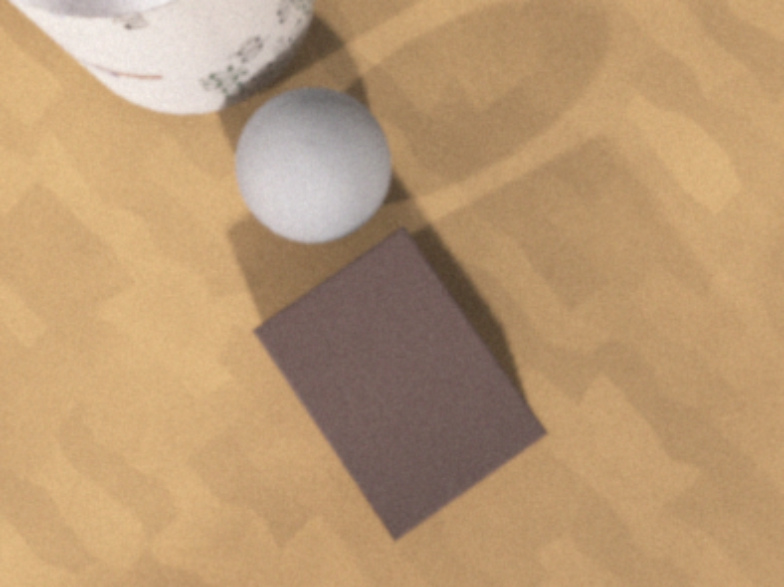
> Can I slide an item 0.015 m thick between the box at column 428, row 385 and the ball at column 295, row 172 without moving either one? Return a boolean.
False
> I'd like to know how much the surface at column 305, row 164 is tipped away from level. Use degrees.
8
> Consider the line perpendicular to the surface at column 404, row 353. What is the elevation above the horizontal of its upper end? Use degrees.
90
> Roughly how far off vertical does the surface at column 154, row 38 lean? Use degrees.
0
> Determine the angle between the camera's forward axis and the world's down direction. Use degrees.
3
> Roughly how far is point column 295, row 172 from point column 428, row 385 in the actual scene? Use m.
0.066
